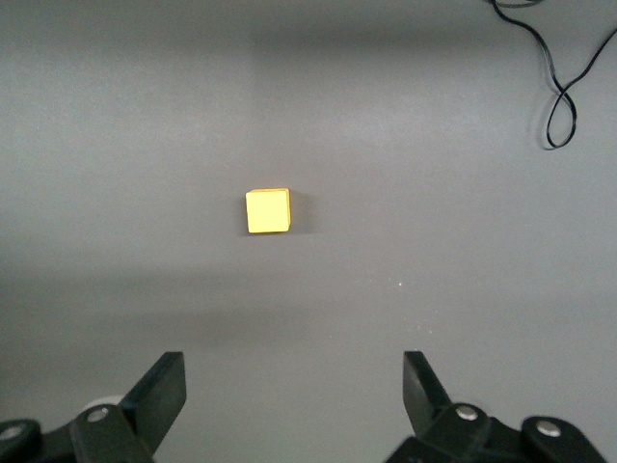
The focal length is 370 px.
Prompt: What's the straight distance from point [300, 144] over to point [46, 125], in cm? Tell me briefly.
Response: Best guess: 33.8 centimetres.

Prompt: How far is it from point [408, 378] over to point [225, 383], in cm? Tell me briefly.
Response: 48.2 centimetres

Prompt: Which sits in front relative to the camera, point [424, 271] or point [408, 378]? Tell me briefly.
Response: I'd say point [408, 378].

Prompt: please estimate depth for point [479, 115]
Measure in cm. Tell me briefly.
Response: That's 49.2 centimetres.

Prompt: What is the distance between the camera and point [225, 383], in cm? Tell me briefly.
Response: 55.8 centimetres from the camera.

